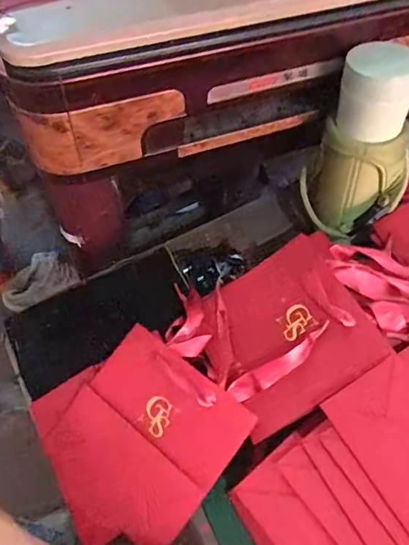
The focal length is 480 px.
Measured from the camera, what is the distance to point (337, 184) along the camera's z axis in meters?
0.515

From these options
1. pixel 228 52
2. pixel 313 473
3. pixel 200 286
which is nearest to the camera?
pixel 313 473

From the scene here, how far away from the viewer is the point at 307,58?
1.436ft

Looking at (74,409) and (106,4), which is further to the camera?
(74,409)

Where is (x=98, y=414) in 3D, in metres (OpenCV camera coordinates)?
(-0.096, 0.128, 0.430)

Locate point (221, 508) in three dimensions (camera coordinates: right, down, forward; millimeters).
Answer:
(14, 192, 390)

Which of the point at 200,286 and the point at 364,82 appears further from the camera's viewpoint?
the point at 200,286

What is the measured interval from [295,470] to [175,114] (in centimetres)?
31.9

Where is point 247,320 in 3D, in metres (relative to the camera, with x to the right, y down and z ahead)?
(0.040, 0.044, 0.444)

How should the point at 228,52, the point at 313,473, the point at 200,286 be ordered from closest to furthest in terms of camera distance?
the point at 313,473
the point at 228,52
the point at 200,286

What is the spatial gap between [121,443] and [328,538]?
18.2 cm

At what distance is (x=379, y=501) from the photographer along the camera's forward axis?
344 mm

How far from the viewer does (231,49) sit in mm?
406

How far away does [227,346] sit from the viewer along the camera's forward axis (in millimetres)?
439

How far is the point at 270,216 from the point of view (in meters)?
0.598

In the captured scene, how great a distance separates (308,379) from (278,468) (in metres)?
0.074

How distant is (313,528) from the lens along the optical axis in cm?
35.4

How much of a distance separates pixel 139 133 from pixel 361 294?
0.246 m

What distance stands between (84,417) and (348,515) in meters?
0.234

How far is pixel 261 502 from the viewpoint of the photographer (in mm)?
375

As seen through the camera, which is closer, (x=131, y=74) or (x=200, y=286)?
(x=131, y=74)

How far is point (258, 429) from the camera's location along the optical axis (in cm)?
39.8

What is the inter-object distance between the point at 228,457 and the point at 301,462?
61 millimetres
